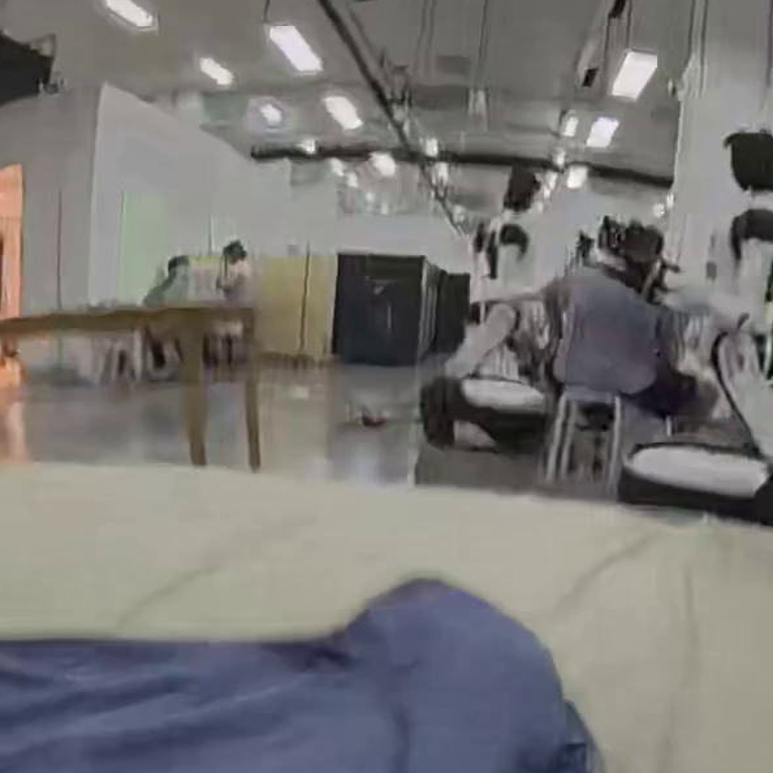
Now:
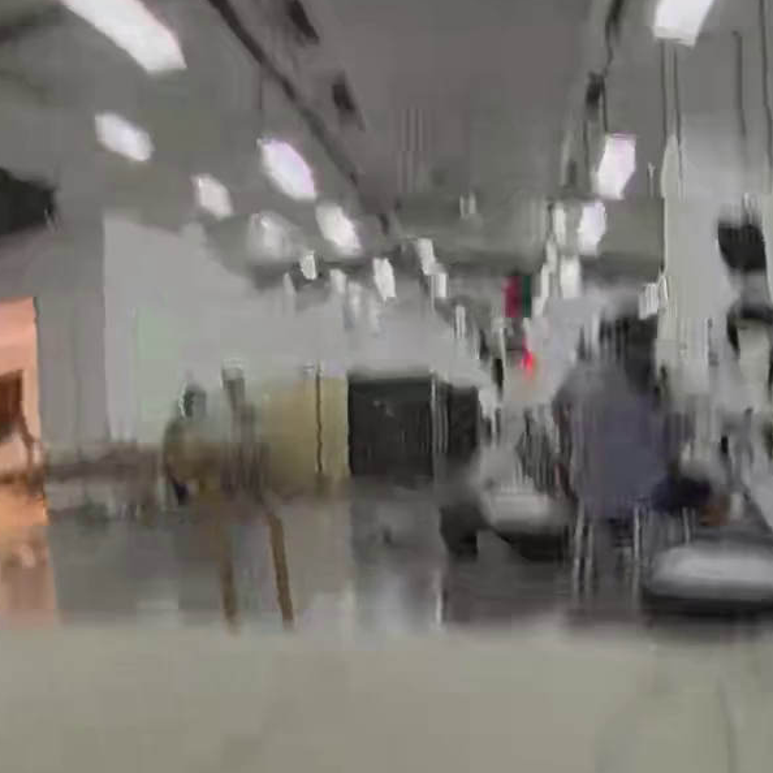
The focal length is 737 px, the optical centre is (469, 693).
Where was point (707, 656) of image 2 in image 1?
[675, 529]
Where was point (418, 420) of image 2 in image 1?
[406, 302]
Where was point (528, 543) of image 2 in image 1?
[507, 428]
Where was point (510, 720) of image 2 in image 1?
[470, 567]
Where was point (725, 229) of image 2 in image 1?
[738, 137]
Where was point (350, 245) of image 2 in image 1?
[353, 129]
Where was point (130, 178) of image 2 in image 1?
[132, 50]
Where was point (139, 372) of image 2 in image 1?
[125, 241]
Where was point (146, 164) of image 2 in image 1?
[149, 37]
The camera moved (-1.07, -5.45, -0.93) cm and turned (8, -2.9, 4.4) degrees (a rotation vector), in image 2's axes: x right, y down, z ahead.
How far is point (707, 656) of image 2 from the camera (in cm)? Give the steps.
Same point in image 1: (675, 529)
Lens distortion: too large to triangulate
Depth by eye ≈ 102.0 cm
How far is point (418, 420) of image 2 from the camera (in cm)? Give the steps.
Same point in image 1: (406, 302)
Lens distortion: too large to triangulate
Depth by eye ≈ 773.7 cm
